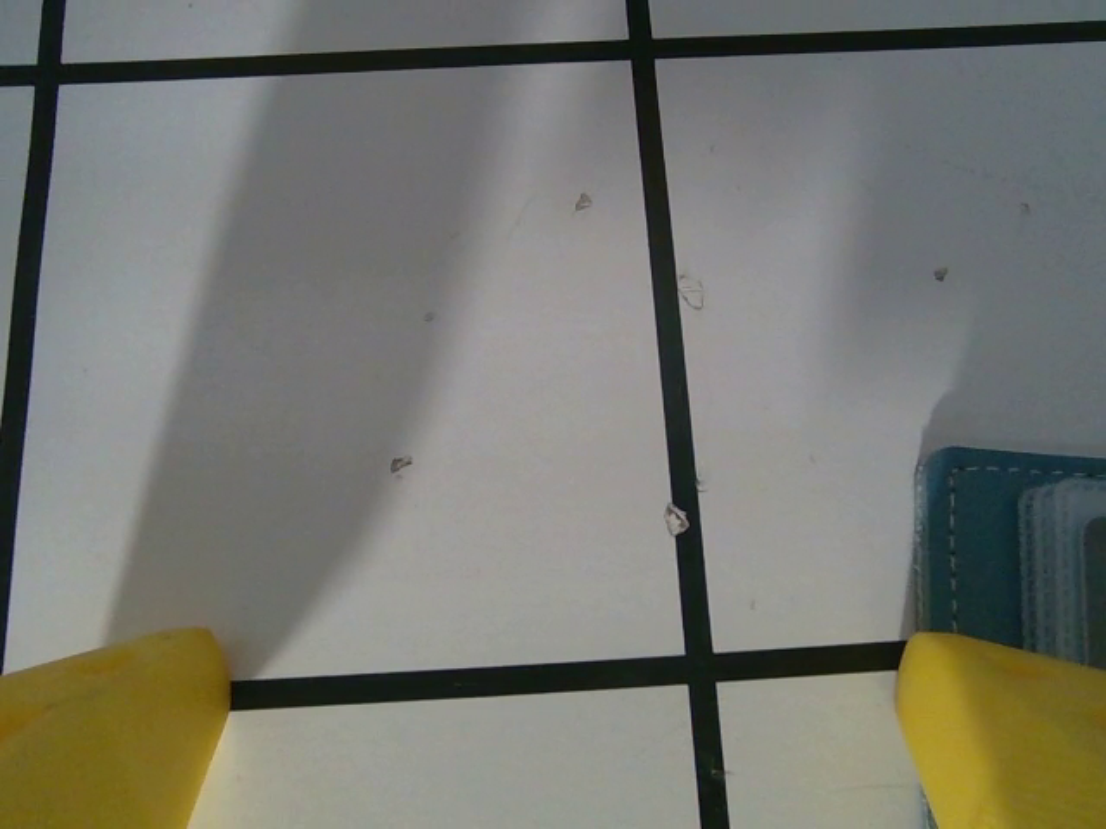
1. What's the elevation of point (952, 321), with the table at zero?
0.000 m
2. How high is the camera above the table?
0.101 m
